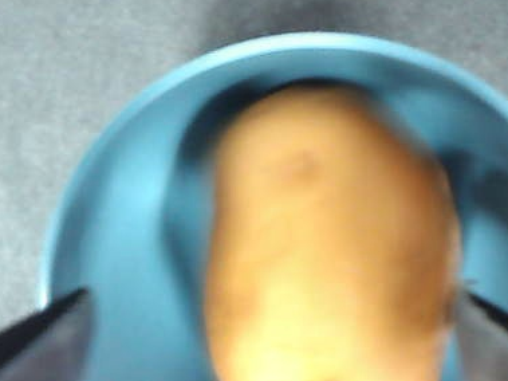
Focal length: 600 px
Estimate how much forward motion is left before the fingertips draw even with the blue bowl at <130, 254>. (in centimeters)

2.6 cm

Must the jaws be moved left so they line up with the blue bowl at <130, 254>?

Yes

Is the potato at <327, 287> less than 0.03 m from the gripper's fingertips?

Yes

